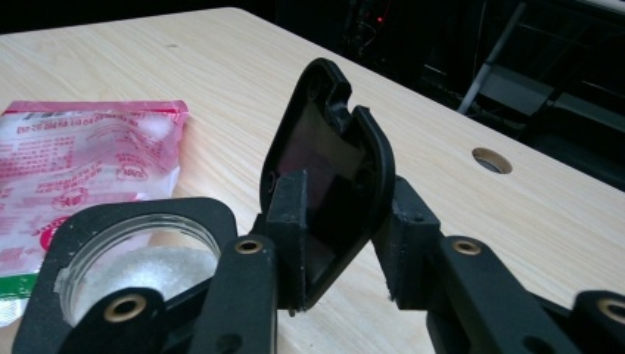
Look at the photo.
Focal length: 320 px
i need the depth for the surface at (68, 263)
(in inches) around 4.8 in
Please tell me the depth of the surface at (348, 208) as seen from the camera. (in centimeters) around 7.9 cm
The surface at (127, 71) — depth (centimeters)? around 38.6 cm
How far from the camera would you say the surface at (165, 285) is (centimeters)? around 14.7 cm
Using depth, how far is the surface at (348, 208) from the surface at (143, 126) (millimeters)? around 248 mm
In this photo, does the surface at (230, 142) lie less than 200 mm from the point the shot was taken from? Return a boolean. false
